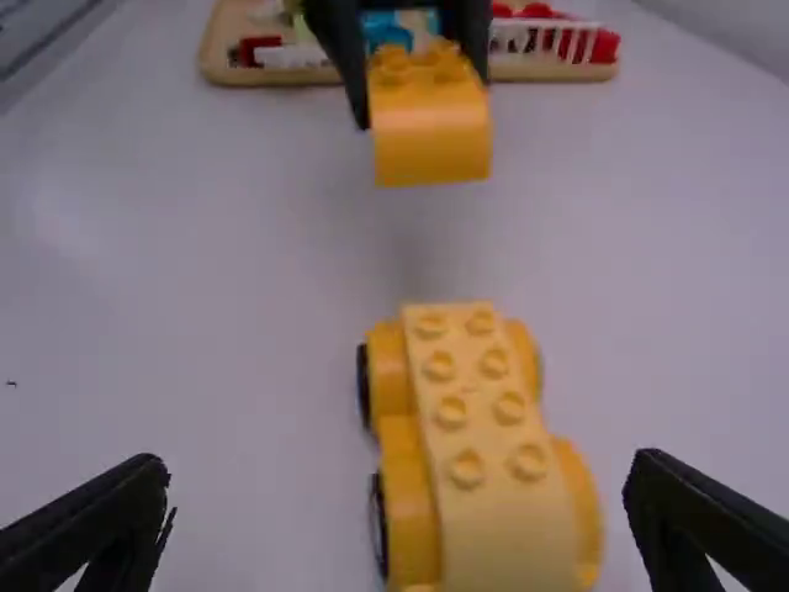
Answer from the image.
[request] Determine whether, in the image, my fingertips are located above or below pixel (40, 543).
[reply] In the image, the fingertips are above pixel (40, 543).
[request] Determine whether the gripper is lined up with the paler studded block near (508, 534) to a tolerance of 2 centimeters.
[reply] Nope.
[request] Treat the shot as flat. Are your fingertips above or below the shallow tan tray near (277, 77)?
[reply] The fingertips appear below the shallow tan tray near (277, 77) in the shot.
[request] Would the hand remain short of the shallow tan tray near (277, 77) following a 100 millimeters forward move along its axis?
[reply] Yep.
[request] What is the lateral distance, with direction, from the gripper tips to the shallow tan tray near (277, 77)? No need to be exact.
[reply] Close to 10 centimeters to the left.
